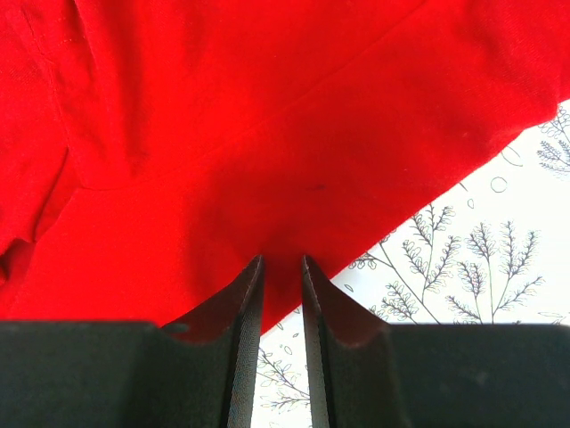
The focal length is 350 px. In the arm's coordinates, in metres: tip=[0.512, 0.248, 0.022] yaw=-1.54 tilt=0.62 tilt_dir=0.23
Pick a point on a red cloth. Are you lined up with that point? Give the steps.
Red cloth: pixel (184, 138)
Spot straight below the gripper: (282, 263)
Offset right in the image ≈ -0.037 m
Offset up in the image ≈ 0.052 m
Image right, in the arm's axes = (cos(yaw), sin(yaw)) = (cos(-1.54), sin(-1.54)) = (0.031, -1.000)
Image up, in the arm's axes = (-sin(yaw), cos(yaw)) = (1.000, 0.031)
Move = offset right × image right + offset up × image up = -0.037 × (0.031, -1.000) + 0.052 × (1.000, 0.031) = (0.051, 0.039) m
New position = tip + move = (0.512, 0.248) + (0.051, 0.039) = (0.563, 0.287) m
Length of the move = √(0.051² + 0.039²) = 0.064 m
Lined up (within 0.02 m)? 0.064 ≥ 0.02, so no
